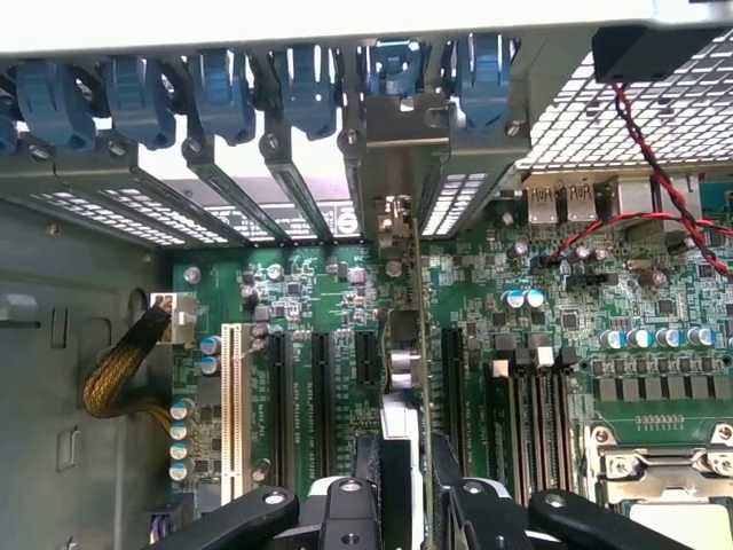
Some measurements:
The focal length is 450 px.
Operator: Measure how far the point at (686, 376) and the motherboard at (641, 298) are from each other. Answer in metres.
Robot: I get 0.040m.
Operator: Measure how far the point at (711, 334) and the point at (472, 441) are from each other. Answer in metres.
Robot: I get 0.121m.
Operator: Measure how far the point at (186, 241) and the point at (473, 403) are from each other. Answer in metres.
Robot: I get 0.154m.
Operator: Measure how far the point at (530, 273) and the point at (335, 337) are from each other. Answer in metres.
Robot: I get 0.100m.
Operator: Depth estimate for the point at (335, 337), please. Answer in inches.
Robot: Close to 8.6in.
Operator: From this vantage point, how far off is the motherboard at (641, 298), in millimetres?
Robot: Close to 215mm.
